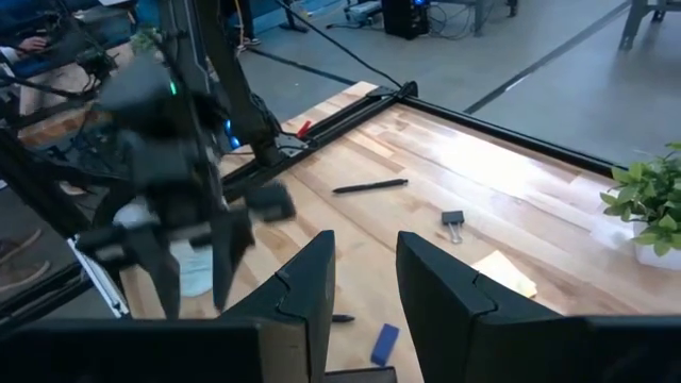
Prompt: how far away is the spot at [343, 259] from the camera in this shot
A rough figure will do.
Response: Depth: 22 inches.

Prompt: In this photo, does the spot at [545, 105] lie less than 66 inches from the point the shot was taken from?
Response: No.

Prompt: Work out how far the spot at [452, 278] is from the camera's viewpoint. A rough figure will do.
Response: Depth: 3 inches.

